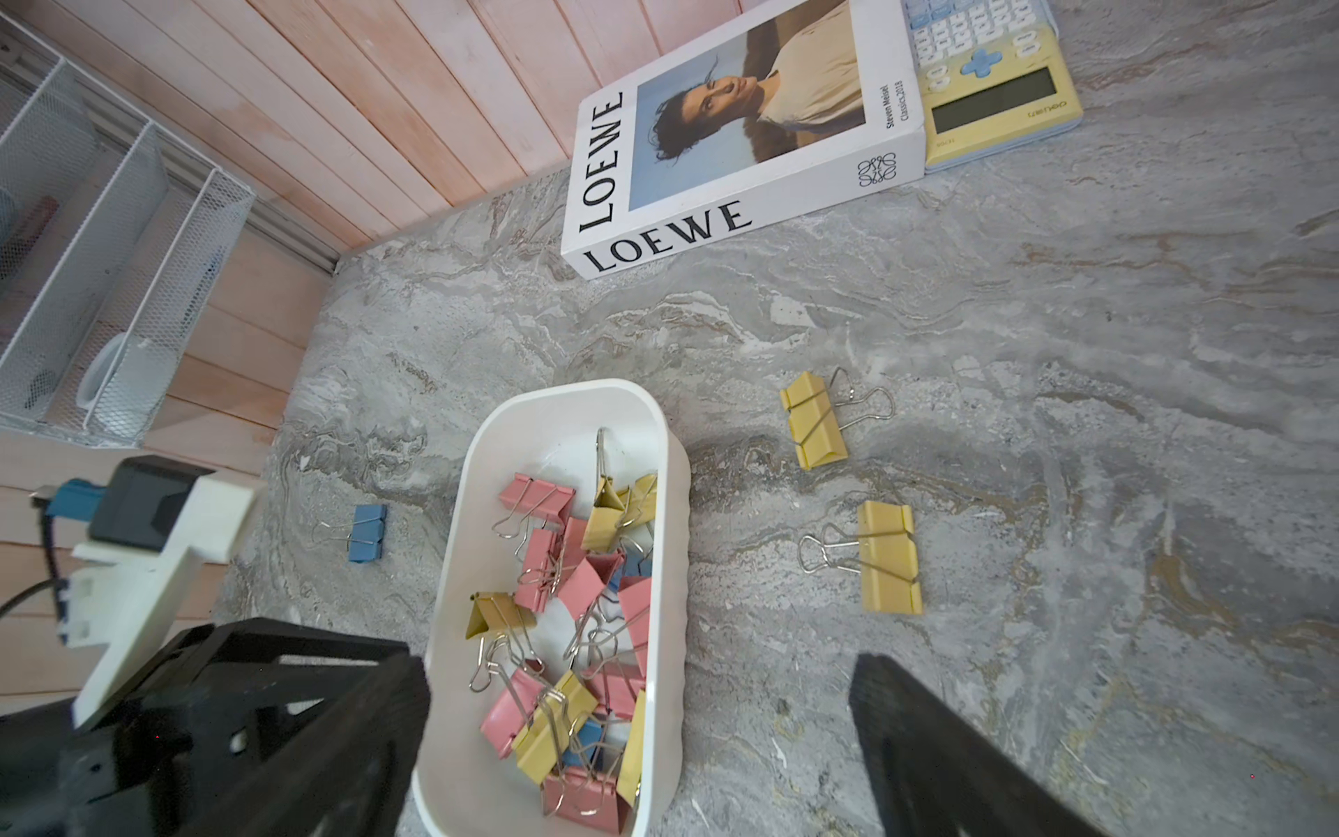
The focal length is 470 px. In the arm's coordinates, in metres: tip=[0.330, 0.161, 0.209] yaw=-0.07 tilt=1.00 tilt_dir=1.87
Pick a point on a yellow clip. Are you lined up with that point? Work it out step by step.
Yellow clip: pixel (495, 614)
Spot straight below the gripper: (822, 660)
Offset right in the picture ≈ -0.199 m
Offset up in the picture ≈ 0.023 m
Picture right, in the arm's axes = (cos(yaw), sin(yaw)) = (cos(-0.07), sin(-0.07)) = (0.998, -0.070)
Picture up, in the arm's axes = (-sin(yaw), cos(yaw)) = (0.070, 0.998)
Move = offset right · picture right + offset up · picture up = -0.199 · (0.998, -0.070) + 0.023 · (0.070, 0.998) = (-0.197, 0.037) m
Goal = tip + move = (0.330, 0.161) + (-0.197, 0.037) = (0.133, 0.198) m
Length of the move = √((-0.197)² + 0.037²) = 0.200 m
Lined up (within 0.02 m)? 0.200 ≥ 0.02, so no
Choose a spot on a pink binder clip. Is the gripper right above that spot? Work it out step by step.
Pink binder clip: pixel (634, 594)
Spot straight below the gripper: (822, 660)
Offset right in the picture ≈ -0.091 m
Offset up in the picture ≈ 0.031 m
Picture right, in the arm's axes = (cos(yaw), sin(yaw)) = (cos(-0.07), sin(-0.07)) = (0.998, -0.070)
Picture up, in the arm's axes = (-sin(yaw), cos(yaw)) = (0.070, 0.998)
Move = offset right · picture right + offset up · picture up = -0.091 · (0.998, -0.070) + 0.031 · (0.070, 0.998) = (-0.089, 0.037) m
Goal = tip + move = (0.330, 0.161) + (-0.089, 0.037) = (0.241, 0.198) m
Length of the move = √((-0.089)² + 0.037²) = 0.096 m
Lined up (within 0.02 m)? 0.096 ≥ 0.02, so no
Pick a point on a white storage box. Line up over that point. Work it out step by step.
White storage box: pixel (476, 797)
Spot straight below the gripper: (822, 660)
Offset right in the picture ≈ -0.207 m
Offset up in the picture ≈ -0.073 m
Picture right, in the arm's axes = (cos(yaw), sin(yaw)) = (cos(-0.07), sin(-0.07)) = (0.998, -0.070)
Picture up, in the arm's axes = (-sin(yaw), cos(yaw)) = (0.070, 0.998)
Move = offset right · picture right + offset up · picture up = -0.207 · (0.998, -0.070) + (-0.073) · (0.070, 0.998) = (-0.212, -0.058) m
Goal = tip + move = (0.330, 0.161) + (-0.212, -0.058) = (0.118, 0.103) m
Length of the move = √((-0.212)² + (-0.058)²) = 0.220 m
Lined up before the move (within 0.02 m)? 0.220 ≥ 0.02, so no
